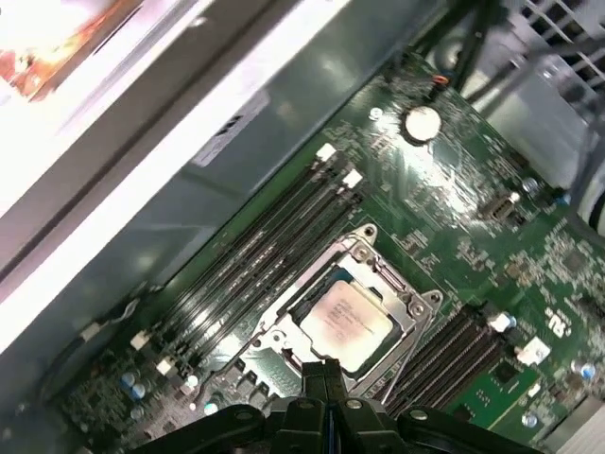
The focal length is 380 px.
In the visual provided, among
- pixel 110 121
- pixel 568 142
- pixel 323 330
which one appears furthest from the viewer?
pixel 568 142

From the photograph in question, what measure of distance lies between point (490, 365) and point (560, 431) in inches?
2.37

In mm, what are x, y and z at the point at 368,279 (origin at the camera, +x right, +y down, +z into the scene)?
(39, 28, 216)

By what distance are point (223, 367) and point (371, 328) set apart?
91 mm

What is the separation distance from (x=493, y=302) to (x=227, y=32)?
0.703 ft

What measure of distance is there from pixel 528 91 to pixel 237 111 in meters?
0.234

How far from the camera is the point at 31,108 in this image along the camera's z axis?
24.2cm

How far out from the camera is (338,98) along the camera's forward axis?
203 millimetres

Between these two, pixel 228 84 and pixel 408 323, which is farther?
pixel 408 323

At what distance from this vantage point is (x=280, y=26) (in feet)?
0.236

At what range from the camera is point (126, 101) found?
7.2 centimetres

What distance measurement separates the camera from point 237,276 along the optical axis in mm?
222

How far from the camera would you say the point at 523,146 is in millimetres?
235

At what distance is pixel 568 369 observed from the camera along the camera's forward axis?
223mm

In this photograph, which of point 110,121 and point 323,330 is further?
point 323,330

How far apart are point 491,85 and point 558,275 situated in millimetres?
124

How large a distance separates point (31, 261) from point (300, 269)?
15.9cm

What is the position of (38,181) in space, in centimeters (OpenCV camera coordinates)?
(-5.1, -1.0, 7.2)

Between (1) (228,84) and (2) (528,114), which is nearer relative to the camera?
(1) (228,84)

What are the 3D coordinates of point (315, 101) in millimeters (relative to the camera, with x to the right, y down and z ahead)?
(7, -59, 171)

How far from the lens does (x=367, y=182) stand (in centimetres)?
22.2

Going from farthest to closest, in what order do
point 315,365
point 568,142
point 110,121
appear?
point 568,142 > point 315,365 > point 110,121

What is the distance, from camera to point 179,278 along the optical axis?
0.728 feet
